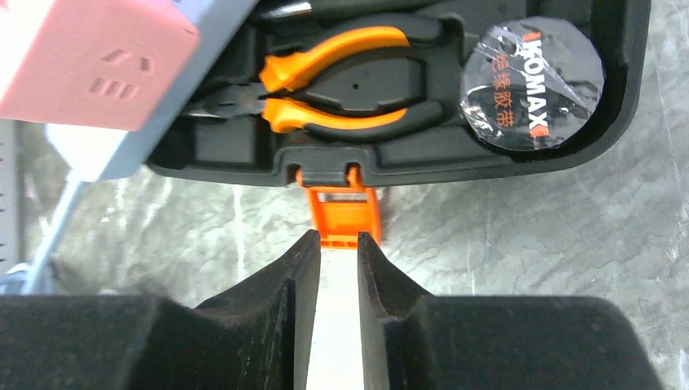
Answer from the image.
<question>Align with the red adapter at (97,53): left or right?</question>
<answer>Left.</answer>
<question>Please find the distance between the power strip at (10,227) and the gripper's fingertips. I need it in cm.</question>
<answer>Roughly 32.2 cm.</answer>
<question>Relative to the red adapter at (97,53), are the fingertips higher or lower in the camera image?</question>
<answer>Lower.</answer>
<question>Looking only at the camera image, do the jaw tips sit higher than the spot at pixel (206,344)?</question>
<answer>Yes.</answer>
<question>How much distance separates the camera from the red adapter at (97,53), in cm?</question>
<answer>Roughly 12.5 cm.</answer>
